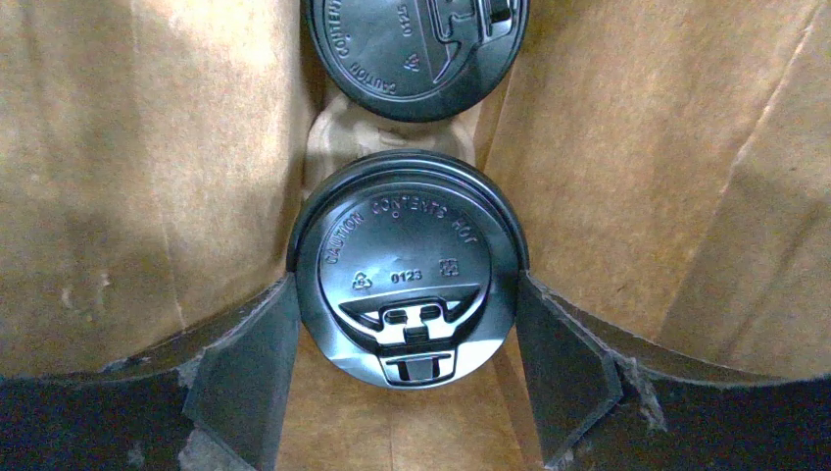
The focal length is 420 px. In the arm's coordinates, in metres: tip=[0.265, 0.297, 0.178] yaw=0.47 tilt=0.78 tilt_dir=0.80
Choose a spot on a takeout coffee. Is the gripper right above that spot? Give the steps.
Takeout coffee: at (407, 261)
Going straight down, the gripper lands at: (408, 284)
Error right in the image ~ -0.001 m
Error up in the image ~ 0.012 m
Image right, in the arm's axes = (cos(yaw), sin(yaw)) = (cos(0.47), sin(0.47)) = (0.892, 0.453)
Image up, in the arm's axes = (-sin(yaw), cos(yaw)) = (-0.453, 0.892)
Move = error right * image right + error up * image up = -0.001 * (0.892, 0.453) + 0.012 * (-0.453, 0.892) = (-0.006, 0.010) m
Target = tip + move = (0.265, 0.297) + (-0.006, 0.010) = (0.259, 0.307) m
Length of the move = sqrt((-0.006)**2 + 0.010**2) = 0.012 m
Lined up (within 0.02 m)? 0.012 < 0.02, so yes
